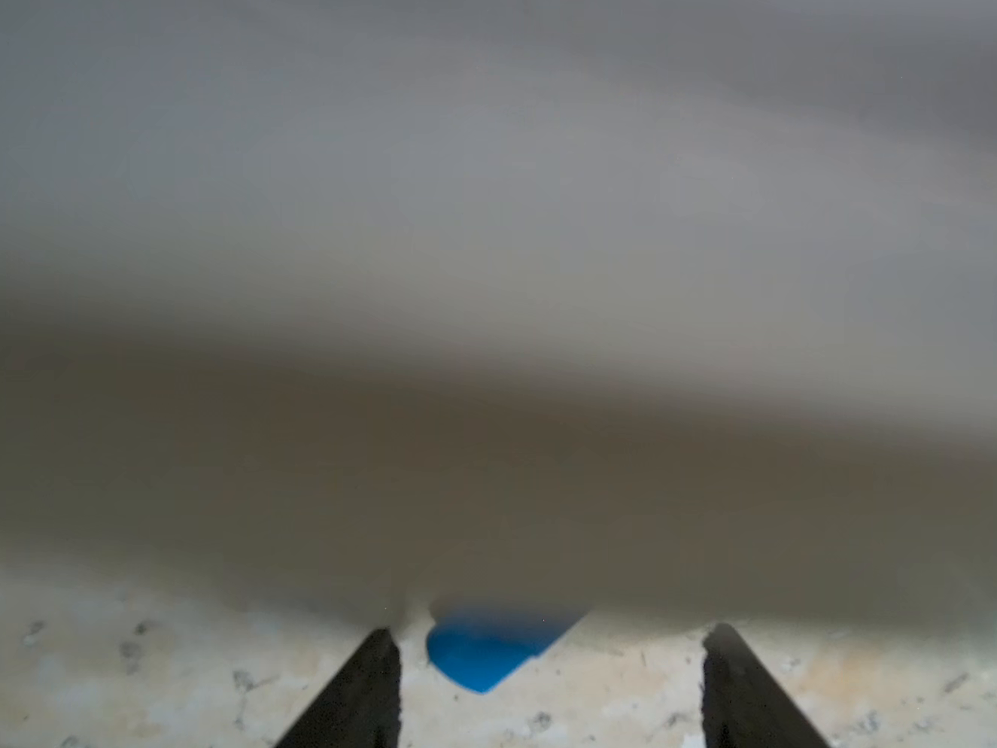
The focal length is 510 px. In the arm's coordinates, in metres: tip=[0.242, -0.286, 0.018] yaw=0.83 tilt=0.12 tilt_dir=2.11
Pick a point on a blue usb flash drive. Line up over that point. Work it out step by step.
Blue usb flash drive: pixel (487, 652)
Where the gripper would land: (570, 620)
Offset right in the image ≈ -0.016 m
Offset up in the image ≈ -0.004 m
Image right, in the arm's axes = (cos(yaw), sin(yaw)) = (cos(0.83), sin(0.83)) = (0.675, 0.738)
Image up, in the arm's axes = (-sin(yaw), cos(yaw)) = (-0.738, 0.675)
Move = offset right × image right + offset up × image up = -0.016 × (0.675, 0.738) + (-0.004) × (-0.738, 0.675) = (-0.008, -0.015) m
Target = tip + move = (0.242, -0.286) + (-0.008, -0.015) = (0.234, -0.301) m
Length of the move = √((-0.008)² + (-0.015)²) = 0.017 m
Lined up already (within 0.02 m)? 0.017 < 0.02, so yes
